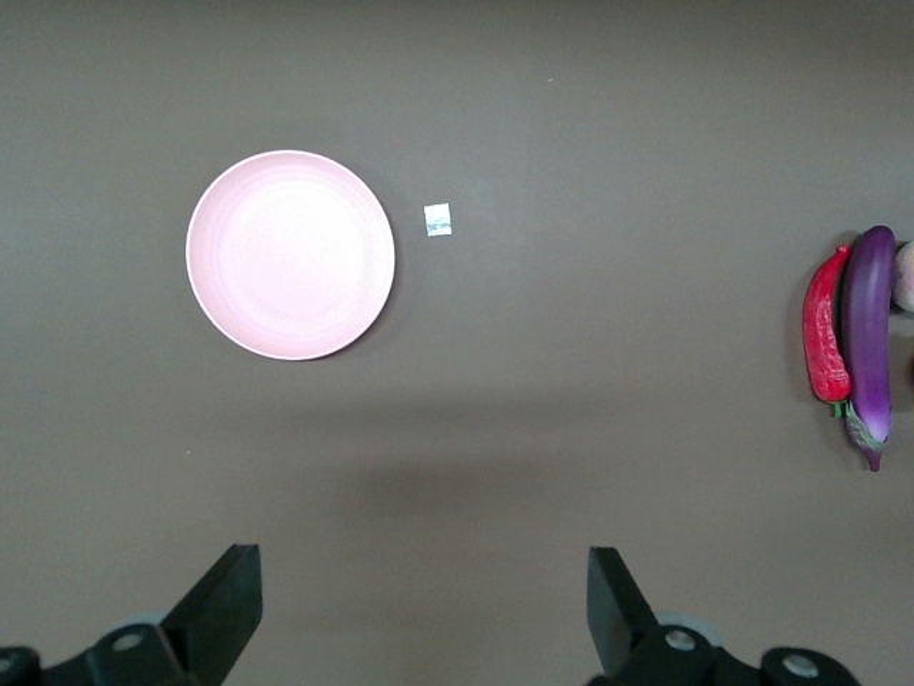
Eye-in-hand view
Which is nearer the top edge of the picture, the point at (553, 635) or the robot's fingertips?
The robot's fingertips

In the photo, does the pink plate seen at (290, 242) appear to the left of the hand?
Yes

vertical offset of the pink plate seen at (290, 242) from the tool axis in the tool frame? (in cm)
Up: 13.4 centimetres

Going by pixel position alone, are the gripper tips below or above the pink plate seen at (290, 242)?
Below

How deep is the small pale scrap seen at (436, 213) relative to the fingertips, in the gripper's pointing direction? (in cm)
40.1 centimetres

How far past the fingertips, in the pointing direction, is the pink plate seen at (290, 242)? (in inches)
15.4 inches

